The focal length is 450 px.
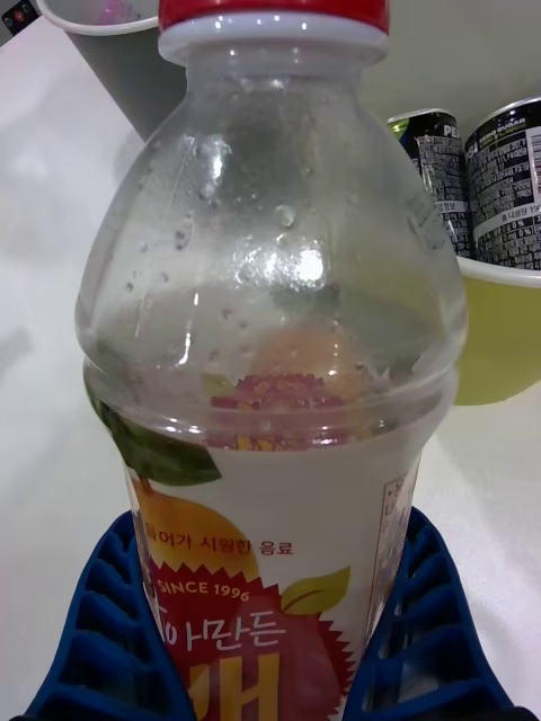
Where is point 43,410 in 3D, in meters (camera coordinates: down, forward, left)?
(0.047, 0.441, 0.223)

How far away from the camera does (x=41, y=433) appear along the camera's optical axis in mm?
430

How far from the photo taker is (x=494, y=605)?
30.2cm

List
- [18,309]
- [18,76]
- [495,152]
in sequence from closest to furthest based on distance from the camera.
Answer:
[495,152]
[18,309]
[18,76]

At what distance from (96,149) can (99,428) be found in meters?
0.398

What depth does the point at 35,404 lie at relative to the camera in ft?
1.462

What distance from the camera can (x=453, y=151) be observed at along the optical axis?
0.233 metres

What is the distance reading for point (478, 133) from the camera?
0.219 meters

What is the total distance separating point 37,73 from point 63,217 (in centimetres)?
34.1

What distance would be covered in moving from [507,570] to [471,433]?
100mm

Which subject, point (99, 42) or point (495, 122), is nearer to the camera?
point (495, 122)

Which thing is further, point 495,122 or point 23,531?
point 23,531

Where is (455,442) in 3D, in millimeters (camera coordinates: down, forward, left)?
(62, 348, -150)

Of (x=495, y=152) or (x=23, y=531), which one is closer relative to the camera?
(x=495, y=152)

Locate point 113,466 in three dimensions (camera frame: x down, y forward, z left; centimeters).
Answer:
(9.4, 40.1, 13.8)

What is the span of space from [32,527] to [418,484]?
0.335 m

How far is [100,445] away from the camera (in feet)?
1.352

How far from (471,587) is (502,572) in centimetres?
2.4

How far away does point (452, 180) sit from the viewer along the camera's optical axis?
0.231 meters

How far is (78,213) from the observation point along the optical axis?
1.804ft

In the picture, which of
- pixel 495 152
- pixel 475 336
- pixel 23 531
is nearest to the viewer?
pixel 495 152

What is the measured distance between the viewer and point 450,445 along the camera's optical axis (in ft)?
1.140

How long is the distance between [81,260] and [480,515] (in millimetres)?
481
